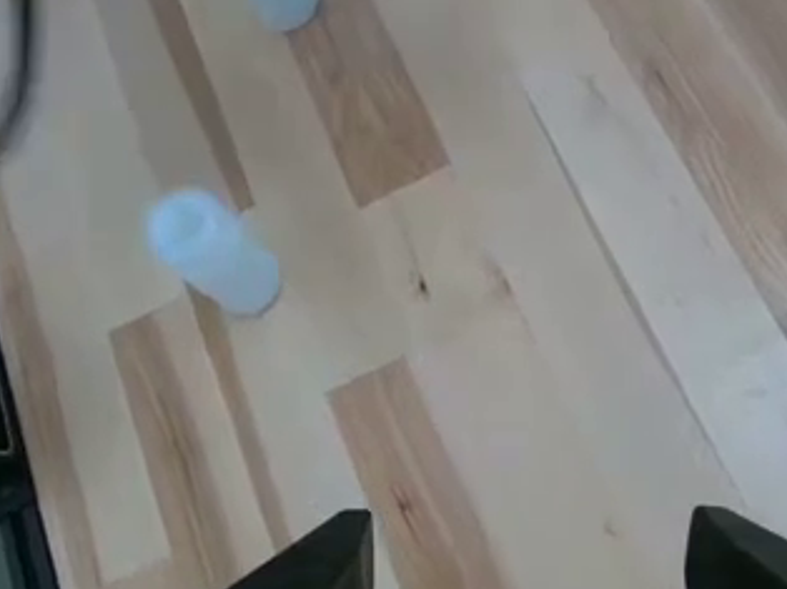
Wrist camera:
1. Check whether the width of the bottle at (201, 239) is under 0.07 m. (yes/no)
yes
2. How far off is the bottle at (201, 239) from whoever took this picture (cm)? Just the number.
30.9
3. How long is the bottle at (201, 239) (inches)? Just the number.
2.5
